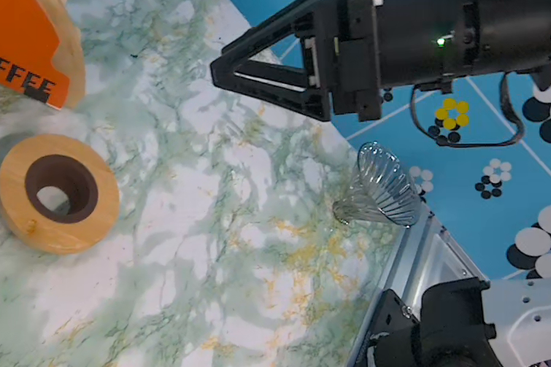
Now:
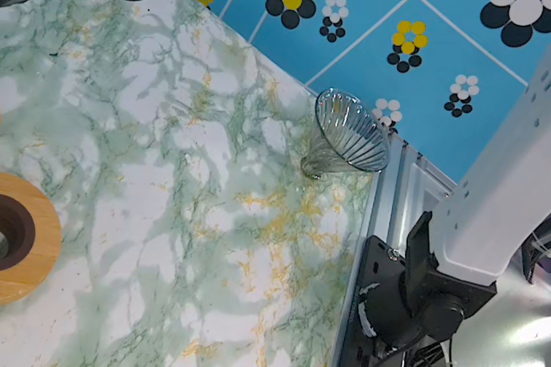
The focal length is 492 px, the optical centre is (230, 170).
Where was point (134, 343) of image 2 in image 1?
[161, 323]
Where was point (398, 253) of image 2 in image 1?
[412, 312]
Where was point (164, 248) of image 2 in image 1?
[200, 247]
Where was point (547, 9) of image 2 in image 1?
out of view
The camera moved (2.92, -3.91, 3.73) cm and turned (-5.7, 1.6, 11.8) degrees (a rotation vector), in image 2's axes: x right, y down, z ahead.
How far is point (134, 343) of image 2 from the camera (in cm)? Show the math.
Same point in image 1: (161, 323)
Lens distortion: small, but non-square pixels can throw off triangulation
Depth ≈ 40.4 cm
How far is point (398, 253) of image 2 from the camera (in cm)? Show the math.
Same point in image 1: (412, 312)
Lens distortion: small, but non-square pixels can throw off triangulation
Depth ≈ 62.8 cm
